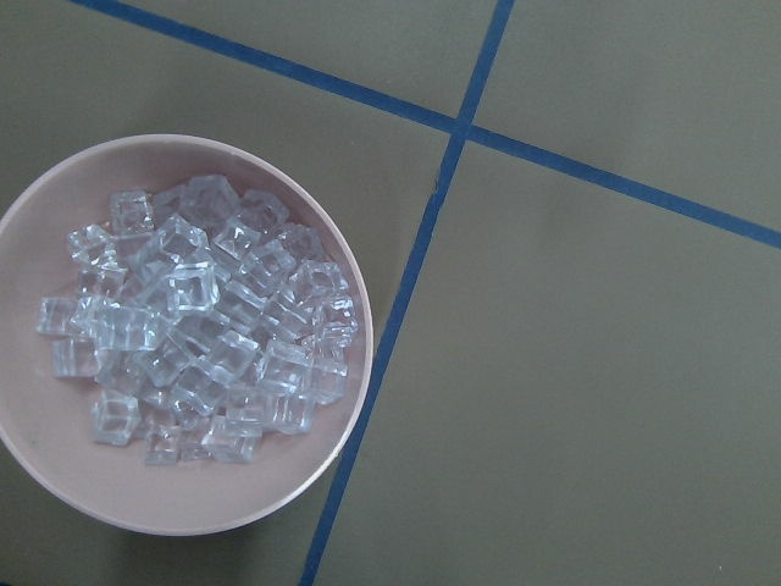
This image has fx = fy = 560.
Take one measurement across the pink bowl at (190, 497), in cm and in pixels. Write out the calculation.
Actual span ≈ 20.2 cm
Edge pixels: (186, 136), (186, 534)
Span in pixels = 534 − 136 = 398 px
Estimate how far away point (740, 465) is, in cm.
38.7
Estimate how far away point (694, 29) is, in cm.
35.9
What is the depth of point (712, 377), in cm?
38.1
